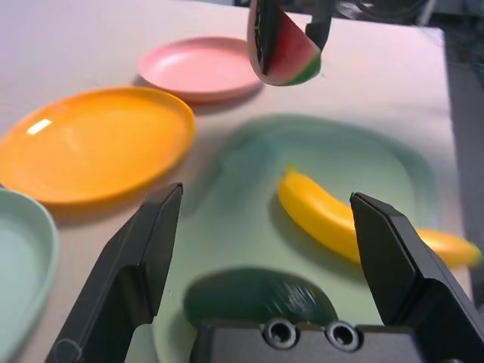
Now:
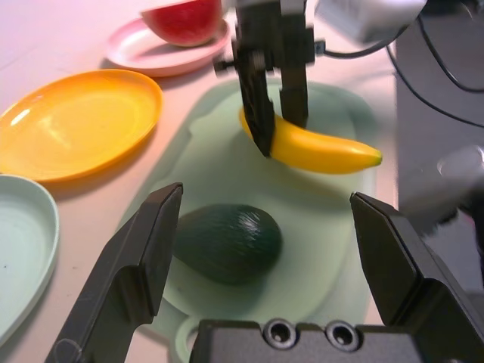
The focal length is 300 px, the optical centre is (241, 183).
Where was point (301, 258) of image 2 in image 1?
hidden
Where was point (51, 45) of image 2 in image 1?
[87, 57]
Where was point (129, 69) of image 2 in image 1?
[163, 90]
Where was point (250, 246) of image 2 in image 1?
hidden
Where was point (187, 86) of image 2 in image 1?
[222, 115]
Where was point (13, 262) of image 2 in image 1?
out of view
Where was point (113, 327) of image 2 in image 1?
on the gripper
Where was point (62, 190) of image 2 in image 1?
[68, 215]
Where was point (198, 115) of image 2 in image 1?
[232, 148]
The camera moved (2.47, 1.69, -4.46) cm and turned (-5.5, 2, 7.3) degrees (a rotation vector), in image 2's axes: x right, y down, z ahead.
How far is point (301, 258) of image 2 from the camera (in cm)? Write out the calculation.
Same point in image 1: hidden, so can't triangulate
Depth ≈ 23.7 cm
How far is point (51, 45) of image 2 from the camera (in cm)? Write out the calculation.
Same point in image 1: (87, 57)
Lens distortion: small
With the camera's turn undone = (87, 57) rotated by (5.5, -2, -7.3) degrees = (49, 42)
Disparity in y = 42 − 45 = -3 px, too small to triangulate
Depth ≈ 50.5 cm
